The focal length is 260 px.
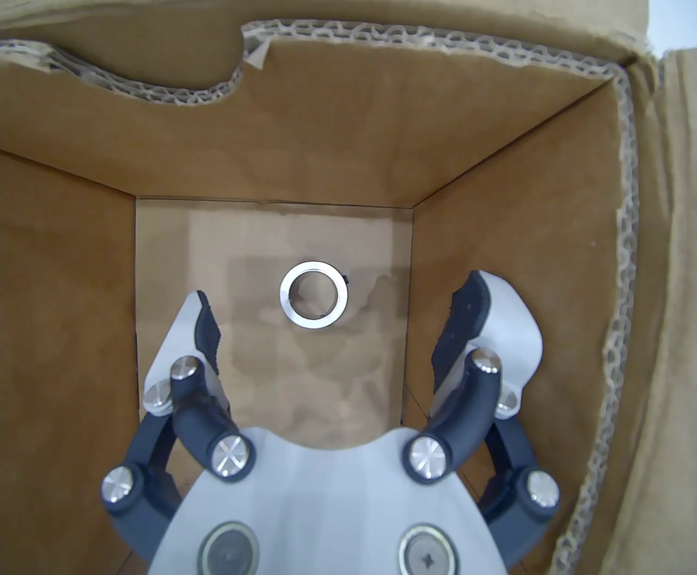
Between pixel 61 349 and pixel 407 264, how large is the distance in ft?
0.757

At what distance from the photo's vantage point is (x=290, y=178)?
0.469ft

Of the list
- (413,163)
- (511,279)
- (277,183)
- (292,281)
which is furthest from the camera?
(292,281)

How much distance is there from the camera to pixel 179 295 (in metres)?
0.201

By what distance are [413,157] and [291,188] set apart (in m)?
0.079

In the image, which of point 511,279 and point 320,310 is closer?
point 511,279

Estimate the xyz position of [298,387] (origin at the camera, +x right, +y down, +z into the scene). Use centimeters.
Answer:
(-3.2, 8.7, 20.8)

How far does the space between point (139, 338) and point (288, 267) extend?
13.3 cm

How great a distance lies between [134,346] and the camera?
0.203 m

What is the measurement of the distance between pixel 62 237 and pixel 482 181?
0.738ft

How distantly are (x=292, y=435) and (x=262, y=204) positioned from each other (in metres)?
0.187

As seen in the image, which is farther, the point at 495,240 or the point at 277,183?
the point at 277,183

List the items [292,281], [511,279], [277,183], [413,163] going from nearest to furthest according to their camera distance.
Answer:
[511,279] → [413,163] → [277,183] → [292,281]

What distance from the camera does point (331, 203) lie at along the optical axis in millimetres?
192

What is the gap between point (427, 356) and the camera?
0.554 feet

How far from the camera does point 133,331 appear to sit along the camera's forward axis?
202mm

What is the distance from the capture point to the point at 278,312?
20.4cm

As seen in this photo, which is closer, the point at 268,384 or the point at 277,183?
the point at 277,183

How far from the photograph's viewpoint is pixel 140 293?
0.201 meters

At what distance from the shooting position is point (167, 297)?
0.660 ft

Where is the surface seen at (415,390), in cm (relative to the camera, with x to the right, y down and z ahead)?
(5.8, 8.2, 18.9)

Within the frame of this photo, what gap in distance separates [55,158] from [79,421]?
15.6 cm

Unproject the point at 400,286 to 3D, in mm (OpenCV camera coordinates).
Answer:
(50, 6, 206)
